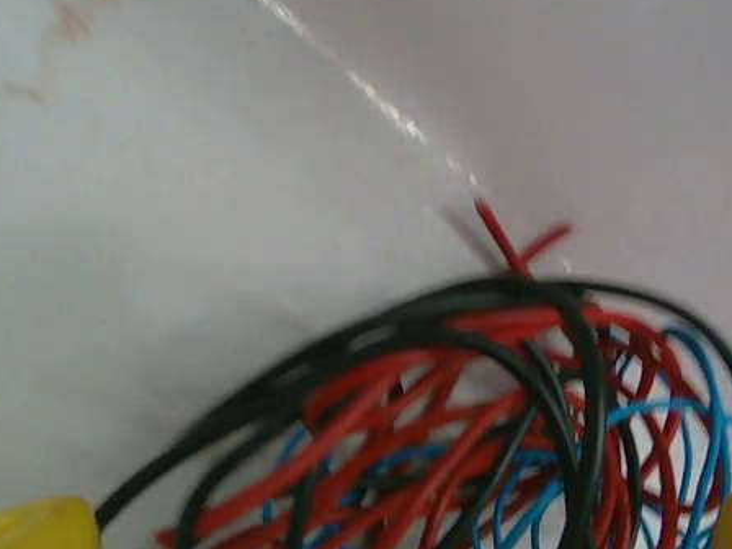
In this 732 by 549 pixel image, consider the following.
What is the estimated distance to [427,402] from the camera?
142mm

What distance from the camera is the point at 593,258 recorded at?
180 mm

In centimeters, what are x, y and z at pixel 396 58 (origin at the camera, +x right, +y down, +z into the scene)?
(0.7, -5.1, 15.2)

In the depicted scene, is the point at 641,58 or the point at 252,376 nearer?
the point at 252,376

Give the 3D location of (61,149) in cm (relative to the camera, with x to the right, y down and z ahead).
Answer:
(-5.6, -2.3, 12.2)

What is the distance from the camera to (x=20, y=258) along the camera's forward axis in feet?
0.39

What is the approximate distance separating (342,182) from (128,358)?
0.06 metres

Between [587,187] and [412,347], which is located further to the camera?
[587,187]

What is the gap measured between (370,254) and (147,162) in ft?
0.17

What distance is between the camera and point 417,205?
155 mm

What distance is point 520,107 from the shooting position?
0.552 feet

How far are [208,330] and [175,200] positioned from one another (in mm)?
27

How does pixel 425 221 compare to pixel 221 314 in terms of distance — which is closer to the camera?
pixel 221 314

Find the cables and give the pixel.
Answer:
(476, 469)

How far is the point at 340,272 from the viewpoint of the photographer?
146 mm

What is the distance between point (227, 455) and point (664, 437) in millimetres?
111

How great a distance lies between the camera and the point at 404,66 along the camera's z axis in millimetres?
153

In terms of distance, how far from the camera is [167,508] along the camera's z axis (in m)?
0.13
